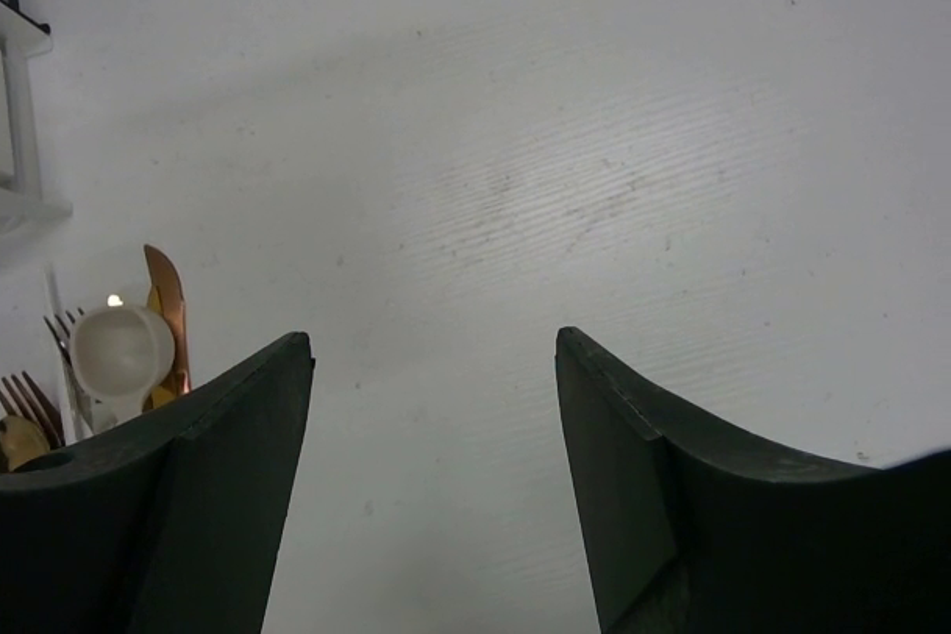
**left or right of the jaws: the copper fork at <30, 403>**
left

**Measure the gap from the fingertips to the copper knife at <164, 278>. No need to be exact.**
9 in

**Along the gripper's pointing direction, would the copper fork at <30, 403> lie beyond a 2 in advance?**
yes

